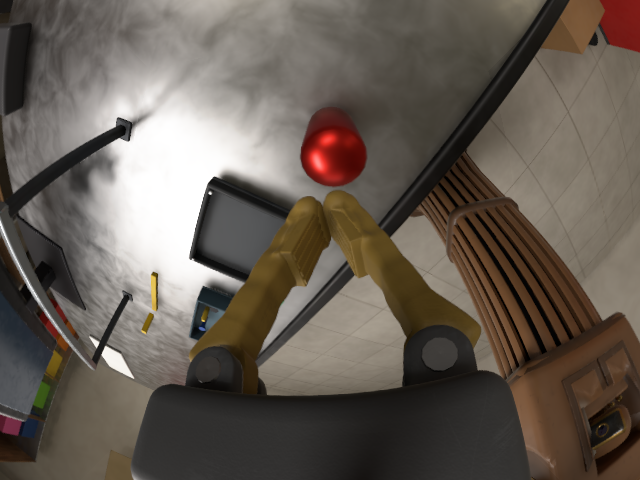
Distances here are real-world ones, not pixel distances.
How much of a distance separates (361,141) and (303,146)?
4.6 cm

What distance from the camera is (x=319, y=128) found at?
7.12 inches

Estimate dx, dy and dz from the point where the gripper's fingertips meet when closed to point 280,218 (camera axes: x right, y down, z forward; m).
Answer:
(-0.056, -0.015, 0.191)

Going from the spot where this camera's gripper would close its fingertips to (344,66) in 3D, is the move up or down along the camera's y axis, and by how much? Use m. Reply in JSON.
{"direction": "up", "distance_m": 0.176}

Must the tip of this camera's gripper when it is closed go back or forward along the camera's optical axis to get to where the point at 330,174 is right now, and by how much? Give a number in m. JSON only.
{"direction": "forward", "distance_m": 0.058}

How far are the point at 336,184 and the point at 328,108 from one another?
10.6cm

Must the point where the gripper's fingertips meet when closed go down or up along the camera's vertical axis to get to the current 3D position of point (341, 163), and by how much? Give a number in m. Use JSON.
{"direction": "up", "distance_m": 0.046}

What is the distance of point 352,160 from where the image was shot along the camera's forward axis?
7.37 inches

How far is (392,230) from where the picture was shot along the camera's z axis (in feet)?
1.154

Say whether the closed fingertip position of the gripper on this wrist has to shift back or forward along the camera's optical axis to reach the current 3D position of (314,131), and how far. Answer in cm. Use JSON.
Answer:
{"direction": "forward", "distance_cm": 4.7}

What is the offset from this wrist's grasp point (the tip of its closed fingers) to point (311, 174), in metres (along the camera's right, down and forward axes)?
(-0.011, -0.040, 0.065)

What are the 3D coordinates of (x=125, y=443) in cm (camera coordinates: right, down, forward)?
(-268.1, 280.5, 183.0)

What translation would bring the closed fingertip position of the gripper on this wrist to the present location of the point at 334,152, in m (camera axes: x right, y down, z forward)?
(0.007, -0.053, 0.046)

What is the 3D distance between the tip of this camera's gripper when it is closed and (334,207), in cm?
2.0

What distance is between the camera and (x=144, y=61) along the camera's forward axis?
0.664 ft

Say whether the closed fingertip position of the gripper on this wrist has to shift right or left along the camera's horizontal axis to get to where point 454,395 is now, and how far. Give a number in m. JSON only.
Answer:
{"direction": "right", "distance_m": 0.019}

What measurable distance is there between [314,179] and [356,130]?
56 millimetres

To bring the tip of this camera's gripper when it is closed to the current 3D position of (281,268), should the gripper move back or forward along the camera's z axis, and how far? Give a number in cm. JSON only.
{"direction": "back", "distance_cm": 3.5}

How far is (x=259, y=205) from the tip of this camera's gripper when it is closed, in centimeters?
20.2

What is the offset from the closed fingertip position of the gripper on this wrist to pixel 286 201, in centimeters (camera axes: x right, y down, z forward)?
(-5.0, -4.0, 20.4)
